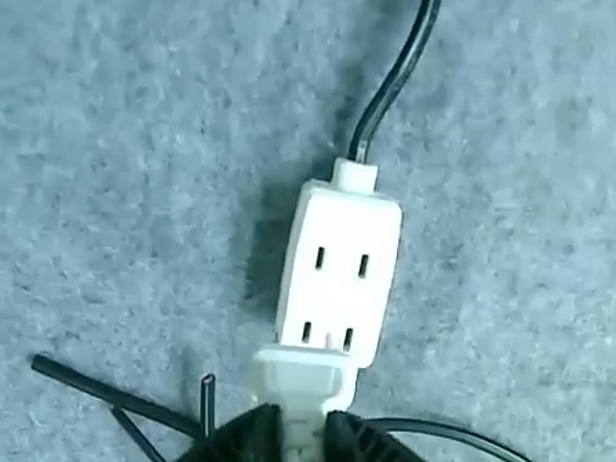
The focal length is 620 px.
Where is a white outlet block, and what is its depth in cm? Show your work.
Position in the image: (336, 272)
Opposite edges: (288, 249), (393, 272)
Size in pixels = sqrt((393 - 288)^2 + (272 - 249)^2) = 107 px
Actual size: about 3.1 cm
Depth = focal length * actual size / size in pixels = 620 * 3.1 / 107 = 18.0 cm
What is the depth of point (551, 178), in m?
0.188
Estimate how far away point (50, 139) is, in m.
0.174
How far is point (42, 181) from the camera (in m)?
0.178
